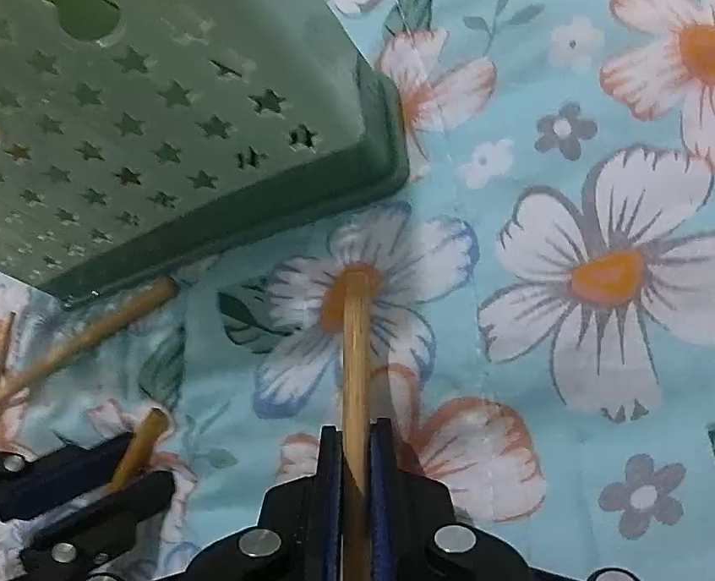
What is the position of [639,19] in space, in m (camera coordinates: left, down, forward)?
(-0.085, -0.083, 0.126)

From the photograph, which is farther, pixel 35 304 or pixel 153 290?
pixel 35 304

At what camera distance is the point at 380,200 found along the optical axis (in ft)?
0.51

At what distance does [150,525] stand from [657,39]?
0.713 feet

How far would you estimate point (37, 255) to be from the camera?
188 mm

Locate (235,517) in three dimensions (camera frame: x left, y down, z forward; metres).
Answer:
(0.034, 0.064, 0.135)

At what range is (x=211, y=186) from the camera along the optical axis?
15.9 cm

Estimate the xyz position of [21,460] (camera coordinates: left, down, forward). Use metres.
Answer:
(0.118, 0.058, 0.149)

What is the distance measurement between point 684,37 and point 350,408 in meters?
0.14

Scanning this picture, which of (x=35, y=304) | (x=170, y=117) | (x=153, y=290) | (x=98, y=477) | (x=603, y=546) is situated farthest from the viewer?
(x=35, y=304)

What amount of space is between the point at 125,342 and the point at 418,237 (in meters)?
0.12

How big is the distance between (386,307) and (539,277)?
4.1 centimetres

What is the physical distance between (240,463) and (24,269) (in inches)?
5.52

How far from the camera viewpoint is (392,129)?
0.528ft

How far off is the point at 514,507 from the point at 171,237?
0.472ft

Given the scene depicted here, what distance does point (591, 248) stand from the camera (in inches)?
4.51

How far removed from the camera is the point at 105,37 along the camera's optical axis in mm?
101

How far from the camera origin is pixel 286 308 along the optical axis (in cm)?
15.5

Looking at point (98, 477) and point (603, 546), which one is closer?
point (603, 546)

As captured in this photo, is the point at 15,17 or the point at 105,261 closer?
the point at 15,17

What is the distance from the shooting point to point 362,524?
103 mm

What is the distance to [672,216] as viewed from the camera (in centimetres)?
10.6

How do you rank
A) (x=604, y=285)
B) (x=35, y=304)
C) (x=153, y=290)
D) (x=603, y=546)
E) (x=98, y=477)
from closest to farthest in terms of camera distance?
1. (x=603, y=546)
2. (x=604, y=285)
3. (x=98, y=477)
4. (x=153, y=290)
5. (x=35, y=304)
